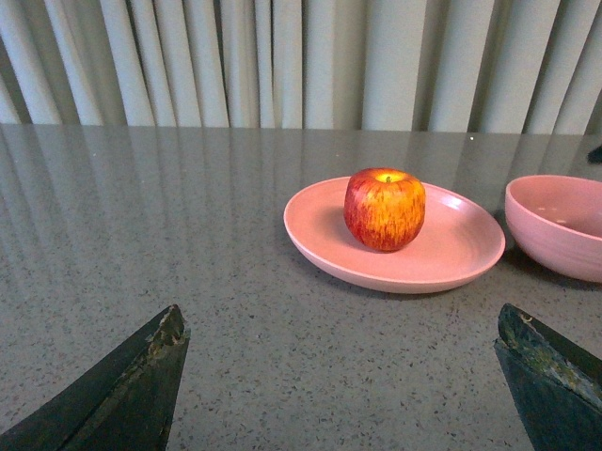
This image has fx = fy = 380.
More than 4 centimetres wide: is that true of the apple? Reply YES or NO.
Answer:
YES
